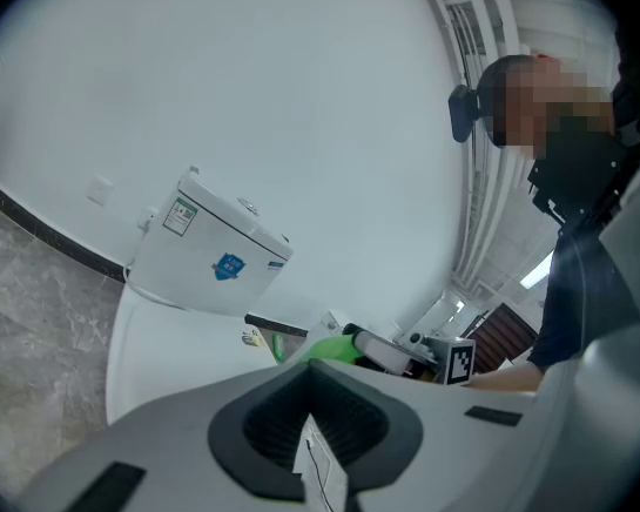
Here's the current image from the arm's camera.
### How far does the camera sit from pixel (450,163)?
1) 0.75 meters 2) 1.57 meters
2

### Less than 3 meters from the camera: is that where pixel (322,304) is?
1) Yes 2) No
1

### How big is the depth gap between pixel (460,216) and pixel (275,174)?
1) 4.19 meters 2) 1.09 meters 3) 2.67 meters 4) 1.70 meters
4

